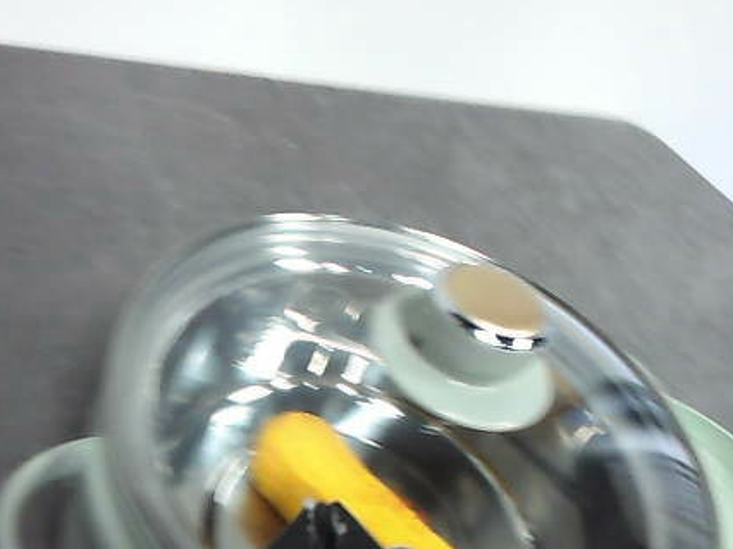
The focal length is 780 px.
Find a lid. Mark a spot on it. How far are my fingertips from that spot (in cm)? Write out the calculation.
Where the fingertips would meet: pixel (323, 528), depth ≈ 13.3 cm
Lid: pixel (486, 403), depth ≈ 26.7 cm
Ahead = object depth - fingertip depth = 26.7 - 13.3 = 13.4 cm
Right of the fingertips ≈ 5.5 cm
Down from the fingertips ≈ -1.6 cm
Straight-line distance = √(ahead² + right² + down²) = √(13.4² + 5.5² + (-1.6)²) = 14.6 cm
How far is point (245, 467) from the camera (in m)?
0.36
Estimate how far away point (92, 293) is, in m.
0.49
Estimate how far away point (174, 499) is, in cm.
23.5
